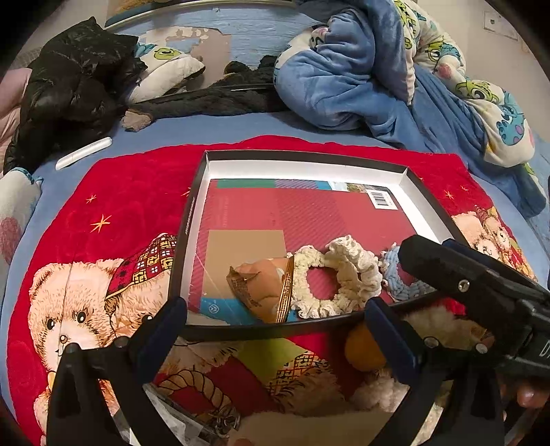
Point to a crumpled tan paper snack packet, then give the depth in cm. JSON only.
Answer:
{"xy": [265, 290], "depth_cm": 12.7}

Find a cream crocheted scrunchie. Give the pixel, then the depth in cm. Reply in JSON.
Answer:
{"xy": [339, 280], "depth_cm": 16.0}

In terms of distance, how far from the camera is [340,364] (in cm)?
12.9

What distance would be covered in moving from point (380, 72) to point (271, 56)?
45.3 cm

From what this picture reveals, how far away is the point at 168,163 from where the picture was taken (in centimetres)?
26.4

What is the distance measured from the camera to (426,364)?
50mm

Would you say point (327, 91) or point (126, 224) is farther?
point (327, 91)

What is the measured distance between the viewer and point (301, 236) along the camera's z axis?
0.20m

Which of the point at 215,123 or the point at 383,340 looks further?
the point at 215,123

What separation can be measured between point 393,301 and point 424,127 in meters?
0.57

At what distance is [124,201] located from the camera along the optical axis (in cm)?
20.8

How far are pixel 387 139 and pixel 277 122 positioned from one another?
29.8cm

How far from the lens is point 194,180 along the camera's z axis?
0.20 metres

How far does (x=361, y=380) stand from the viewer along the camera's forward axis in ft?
0.39

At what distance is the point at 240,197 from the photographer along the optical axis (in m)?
0.23

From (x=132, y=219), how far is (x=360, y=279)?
229 mm

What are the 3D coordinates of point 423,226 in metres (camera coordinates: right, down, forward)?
(0.202, -0.013, 0.238)

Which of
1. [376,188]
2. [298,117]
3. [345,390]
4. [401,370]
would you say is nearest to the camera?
[401,370]

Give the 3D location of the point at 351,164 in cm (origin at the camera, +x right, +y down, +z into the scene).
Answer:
(10.7, -10.1, 27.5)
